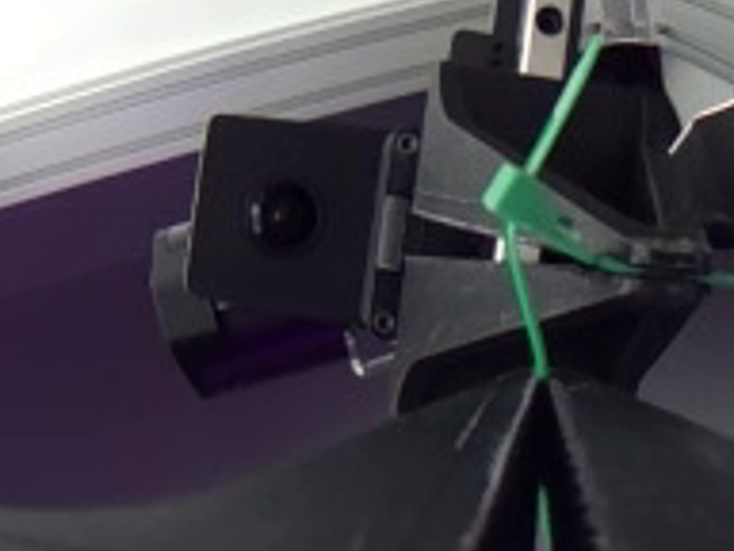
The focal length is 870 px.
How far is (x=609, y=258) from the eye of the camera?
10.3 centimetres

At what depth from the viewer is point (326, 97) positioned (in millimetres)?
731

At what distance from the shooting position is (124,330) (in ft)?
8.408

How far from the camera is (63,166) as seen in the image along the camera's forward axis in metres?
0.715

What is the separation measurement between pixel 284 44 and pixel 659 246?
643mm

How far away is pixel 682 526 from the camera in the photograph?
5.4 cm

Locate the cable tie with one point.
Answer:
(514, 193)

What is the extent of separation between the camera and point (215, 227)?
201 mm

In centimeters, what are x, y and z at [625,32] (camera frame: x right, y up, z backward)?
(23.0, 21.9, -73.8)

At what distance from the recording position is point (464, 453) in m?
0.072

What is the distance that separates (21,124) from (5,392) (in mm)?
1905

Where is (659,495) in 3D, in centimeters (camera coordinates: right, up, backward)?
(2.1, -1.7, -6.1)

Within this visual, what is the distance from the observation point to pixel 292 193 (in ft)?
0.653
